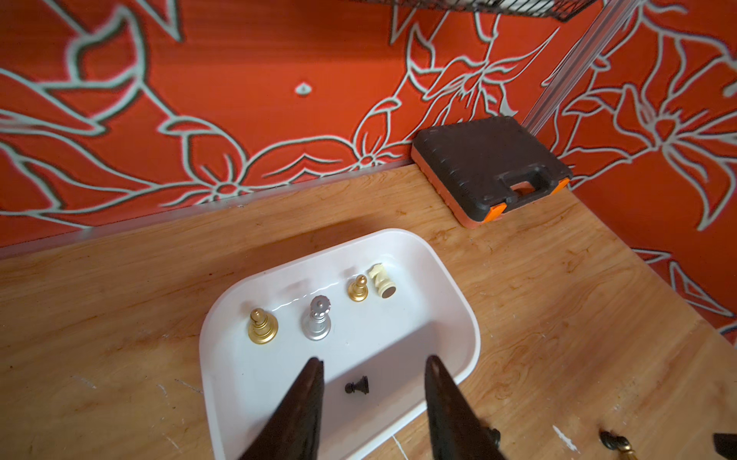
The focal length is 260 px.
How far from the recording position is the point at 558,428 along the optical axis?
287 mm

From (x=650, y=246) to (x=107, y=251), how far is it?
2.950 ft

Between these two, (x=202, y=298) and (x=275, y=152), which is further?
(x=275, y=152)

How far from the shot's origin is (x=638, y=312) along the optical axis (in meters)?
0.405

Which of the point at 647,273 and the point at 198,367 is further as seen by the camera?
the point at 647,273

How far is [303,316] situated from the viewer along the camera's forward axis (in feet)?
0.962

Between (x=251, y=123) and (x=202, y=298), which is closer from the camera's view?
(x=202, y=298)

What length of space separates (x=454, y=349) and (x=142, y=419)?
0.972 feet

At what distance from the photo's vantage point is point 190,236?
323 millimetres

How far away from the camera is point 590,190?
1.944 feet

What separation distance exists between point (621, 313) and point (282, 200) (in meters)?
0.541

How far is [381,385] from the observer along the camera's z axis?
0.273 meters

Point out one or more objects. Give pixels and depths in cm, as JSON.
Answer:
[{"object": "small gold pawn", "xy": [358, 288], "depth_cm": 30.7}, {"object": "small black pawn", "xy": [356, 386], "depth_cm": 26.3}, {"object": "cream knight", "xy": [382, 280], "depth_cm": 32.3}, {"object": "white storage box", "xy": [418, 331], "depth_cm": 31.3}]

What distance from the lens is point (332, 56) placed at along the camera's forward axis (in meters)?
0.315

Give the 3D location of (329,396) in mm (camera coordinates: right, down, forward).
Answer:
(-43, 163, 258)

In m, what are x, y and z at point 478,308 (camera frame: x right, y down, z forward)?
(0.144, 0.110, 0.351)

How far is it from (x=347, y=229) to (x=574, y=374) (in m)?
0.342

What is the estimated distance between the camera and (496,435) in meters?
0.260
